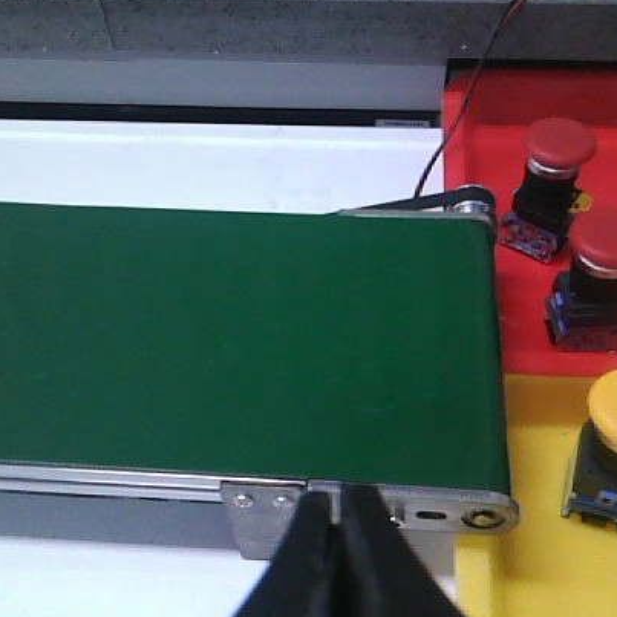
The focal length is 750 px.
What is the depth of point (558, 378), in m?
0.362
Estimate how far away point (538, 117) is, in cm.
52.4
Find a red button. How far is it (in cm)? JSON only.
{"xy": [559, 141], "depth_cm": 39.6}
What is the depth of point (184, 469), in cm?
29.4
